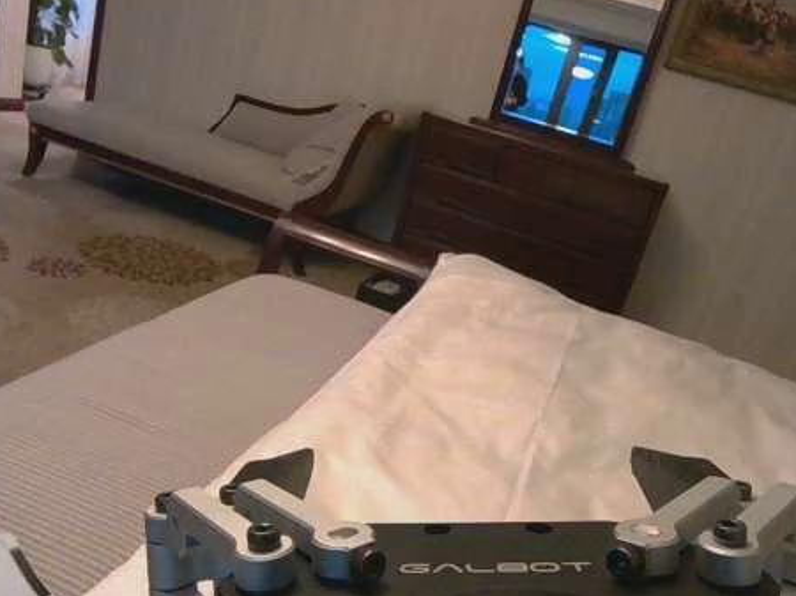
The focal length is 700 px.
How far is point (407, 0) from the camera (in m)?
3.58
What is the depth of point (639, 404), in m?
1.21
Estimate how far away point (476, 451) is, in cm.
89.4
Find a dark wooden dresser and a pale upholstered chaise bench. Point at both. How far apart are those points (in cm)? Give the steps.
Dark wooden dresser: pixel (533, 206), depth ~ 317.8 cm
Pale upholstered chaise bench: pixel (195, 154), depth ~ 329.3 cm
Offset across the image ~ 160.4 cm
Depth offset = 329.3 - 317.8 = 11.5 cm
Straight-line distance = sqrt(offset across the image**2 + depth offset**2) = sqrt(160.4**2 + 11.5**2) = 160.8 cm
